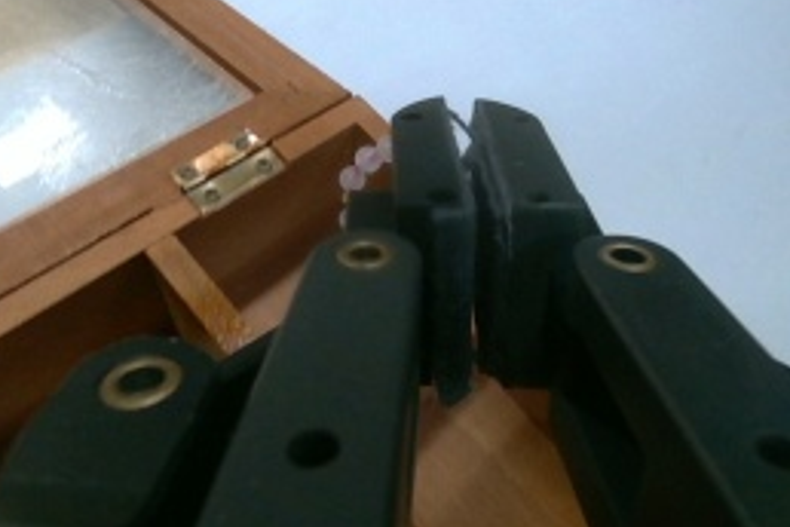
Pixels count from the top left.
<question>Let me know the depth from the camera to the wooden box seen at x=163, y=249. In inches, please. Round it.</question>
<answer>It's 6 in away.</answer>
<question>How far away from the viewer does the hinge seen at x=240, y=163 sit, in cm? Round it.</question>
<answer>Roughly 17 cm.</answer>
